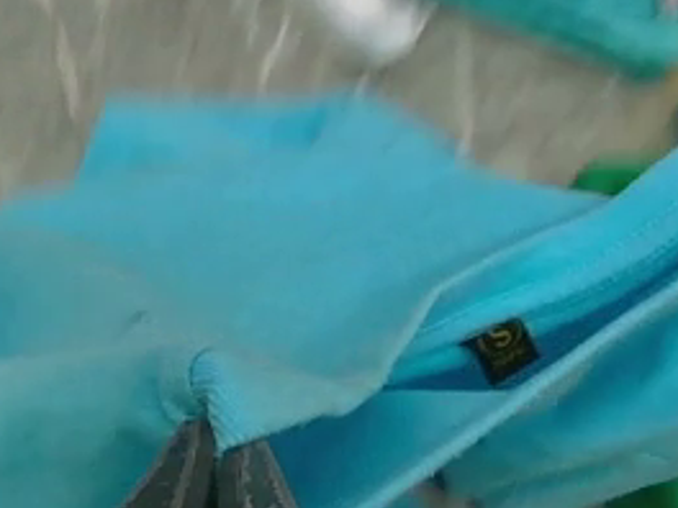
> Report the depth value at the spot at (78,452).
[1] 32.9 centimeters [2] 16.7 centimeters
[2] 16.7 centimeters
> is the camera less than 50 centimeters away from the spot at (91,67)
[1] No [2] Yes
[2] Yes
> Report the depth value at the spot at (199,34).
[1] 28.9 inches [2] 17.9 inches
[2] 17.9 inches
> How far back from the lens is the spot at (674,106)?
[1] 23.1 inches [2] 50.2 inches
[1] 23.1 inches
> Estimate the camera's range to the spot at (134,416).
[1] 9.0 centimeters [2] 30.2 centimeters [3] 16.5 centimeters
[3] 16.5 centimeters
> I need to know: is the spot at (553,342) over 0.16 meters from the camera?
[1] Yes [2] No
[1] Yes
